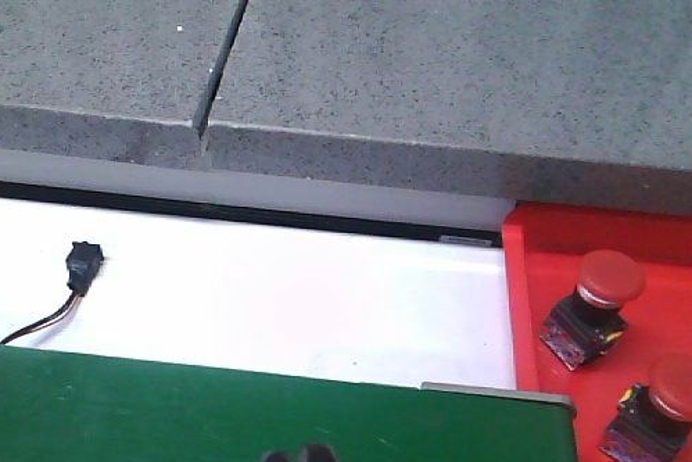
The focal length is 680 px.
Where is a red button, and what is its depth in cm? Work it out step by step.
Pixel: (688, 389)
Opposite edges: (689, 355), (689, 421)
Size in the image = 421 - 355 = 66 px
Physical size ≈ 3.5 cm
Depth = focal length · physical size / size in the image = 680 · 3.5 / 66 = 36.1 cm
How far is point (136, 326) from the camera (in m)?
0.462
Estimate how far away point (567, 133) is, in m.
0.442
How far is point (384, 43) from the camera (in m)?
0.505
